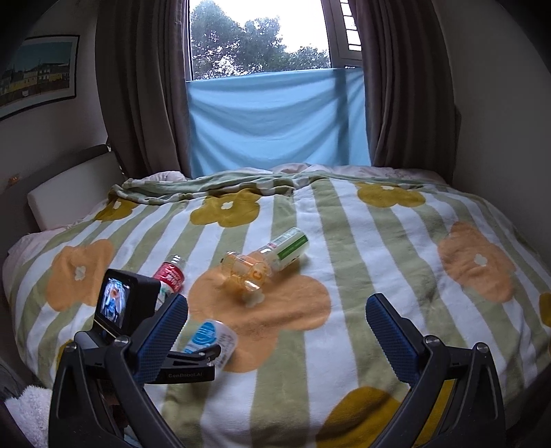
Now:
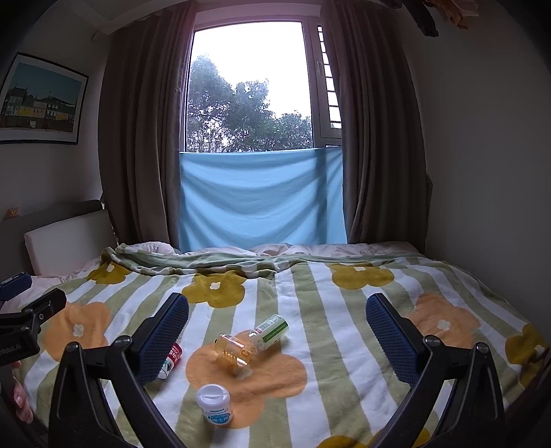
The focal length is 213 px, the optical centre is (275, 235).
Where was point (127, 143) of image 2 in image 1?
[129, 82]
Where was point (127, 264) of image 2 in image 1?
[135, 198]
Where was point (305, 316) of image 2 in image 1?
[329, 233]
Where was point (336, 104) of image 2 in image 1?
[354, 28]
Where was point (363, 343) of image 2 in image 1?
[395, 267]
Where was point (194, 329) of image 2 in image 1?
[200, 252]
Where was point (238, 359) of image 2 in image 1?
[248, 282]
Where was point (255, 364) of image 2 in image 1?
[269, 288]
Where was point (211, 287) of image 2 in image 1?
[222, 207]
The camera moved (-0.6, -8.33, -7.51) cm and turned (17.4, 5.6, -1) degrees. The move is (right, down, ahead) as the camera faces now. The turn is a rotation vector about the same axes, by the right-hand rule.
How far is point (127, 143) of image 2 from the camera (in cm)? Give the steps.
Same point in image 1: (129, 82)
Lens distortion: too large to triangulate
Depth ≈ 97.5 cm
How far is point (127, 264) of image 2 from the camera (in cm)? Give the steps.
Same point in image 1: (135, 198)
Lens distortion: too large to triangulate
Depth ≈ 81.1 cm
